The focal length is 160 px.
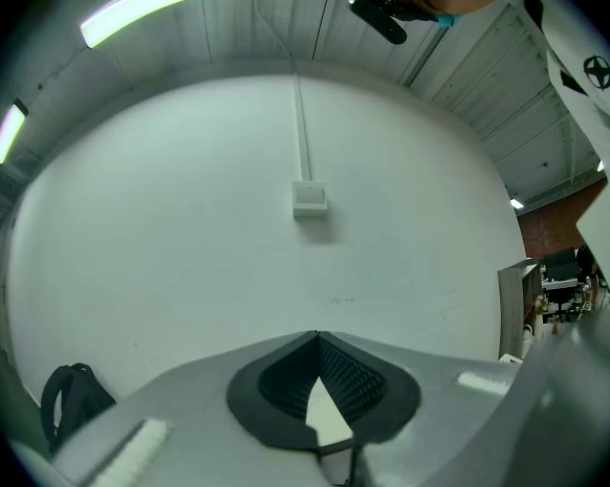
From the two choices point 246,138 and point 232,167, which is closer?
point 232,167

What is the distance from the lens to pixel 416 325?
0.37 meters

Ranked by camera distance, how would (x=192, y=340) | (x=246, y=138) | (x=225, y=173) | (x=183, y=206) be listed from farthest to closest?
1. (x=246, y=138)
2. (x=225, y=173)
3. (x=183, y=206)
4. (x=192, y=340)

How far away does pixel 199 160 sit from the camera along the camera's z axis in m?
0.42

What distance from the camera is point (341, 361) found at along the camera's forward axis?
71 millimetres

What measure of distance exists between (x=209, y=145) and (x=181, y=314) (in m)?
0.51

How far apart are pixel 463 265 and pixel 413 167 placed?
44.8 centimetres

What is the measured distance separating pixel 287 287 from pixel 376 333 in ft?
0.86

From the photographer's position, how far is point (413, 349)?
0.35 meters

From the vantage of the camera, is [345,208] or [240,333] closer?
[240,333]

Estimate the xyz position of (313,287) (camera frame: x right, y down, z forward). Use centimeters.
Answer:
(2.1, 10.5, 36.6)

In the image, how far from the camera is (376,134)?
1.807 ft

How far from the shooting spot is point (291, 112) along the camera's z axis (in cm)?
52.0

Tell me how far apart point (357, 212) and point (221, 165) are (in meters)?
0.42

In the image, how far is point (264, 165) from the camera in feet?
1.44

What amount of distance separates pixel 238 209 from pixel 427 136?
39.13 inches

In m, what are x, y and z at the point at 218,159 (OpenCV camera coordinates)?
(-0.264, -0.257, 0.428)

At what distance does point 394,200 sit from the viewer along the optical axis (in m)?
0.47

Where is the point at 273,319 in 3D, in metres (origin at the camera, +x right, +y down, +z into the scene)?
(-0.074, 0.173, 0.335)

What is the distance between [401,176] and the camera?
505 mm

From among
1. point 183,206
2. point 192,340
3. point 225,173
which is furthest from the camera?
point 225,173

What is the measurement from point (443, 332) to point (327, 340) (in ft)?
1.91
